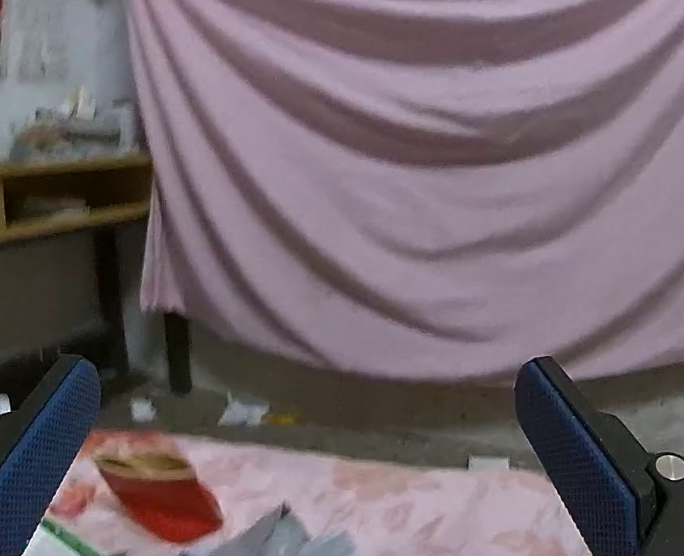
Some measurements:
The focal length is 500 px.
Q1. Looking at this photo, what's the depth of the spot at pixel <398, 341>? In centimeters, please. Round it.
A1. 106 cm

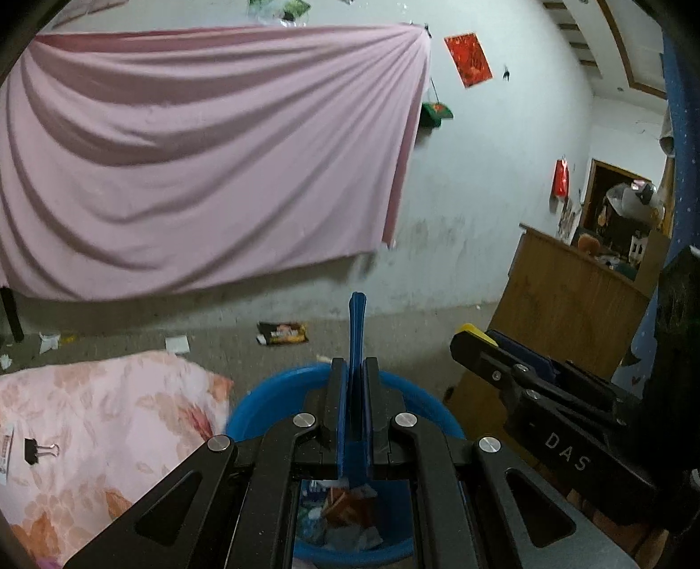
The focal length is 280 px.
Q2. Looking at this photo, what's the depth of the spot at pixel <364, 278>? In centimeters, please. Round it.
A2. 136 cm

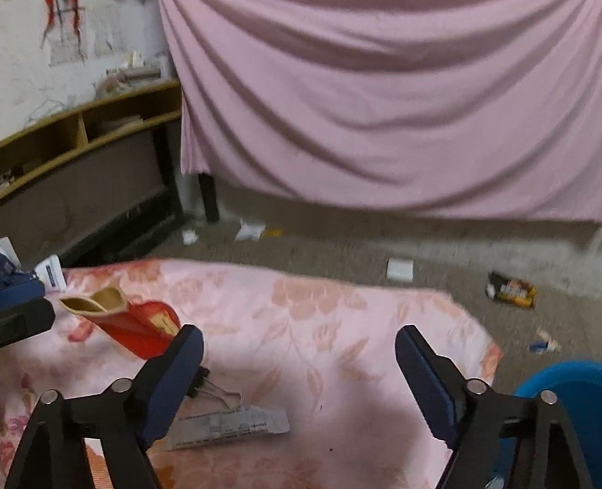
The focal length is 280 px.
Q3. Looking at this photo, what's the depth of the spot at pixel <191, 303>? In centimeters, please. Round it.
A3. 23 cm

